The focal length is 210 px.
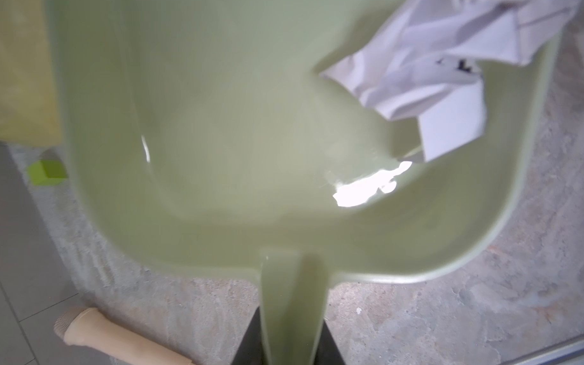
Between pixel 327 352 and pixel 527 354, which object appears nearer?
pixel 327 352

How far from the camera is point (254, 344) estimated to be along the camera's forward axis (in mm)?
65

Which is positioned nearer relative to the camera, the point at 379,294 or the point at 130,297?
the point at 379,294

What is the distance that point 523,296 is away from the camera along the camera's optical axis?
0.272m

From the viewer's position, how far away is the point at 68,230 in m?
0.341

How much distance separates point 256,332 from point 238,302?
10.96 inches

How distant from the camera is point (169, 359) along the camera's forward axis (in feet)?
0.969

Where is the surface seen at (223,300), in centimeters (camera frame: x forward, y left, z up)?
(31.2, 10.4, -16.9)

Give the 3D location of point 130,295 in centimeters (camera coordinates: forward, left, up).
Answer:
(32.8, 26.4, -17.3)

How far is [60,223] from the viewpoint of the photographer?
34.2 centimetres

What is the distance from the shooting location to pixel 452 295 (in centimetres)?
28.0

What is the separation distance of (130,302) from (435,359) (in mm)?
461

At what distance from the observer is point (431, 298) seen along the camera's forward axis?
0.283m

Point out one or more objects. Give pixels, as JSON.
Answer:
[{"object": "green dustpan", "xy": [236, 139]}, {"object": "crumpled white paper slip", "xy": [434, 73]}]

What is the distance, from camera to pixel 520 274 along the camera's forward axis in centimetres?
27.2

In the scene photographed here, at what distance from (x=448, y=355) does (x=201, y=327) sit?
352 mm

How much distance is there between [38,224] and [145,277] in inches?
8.80
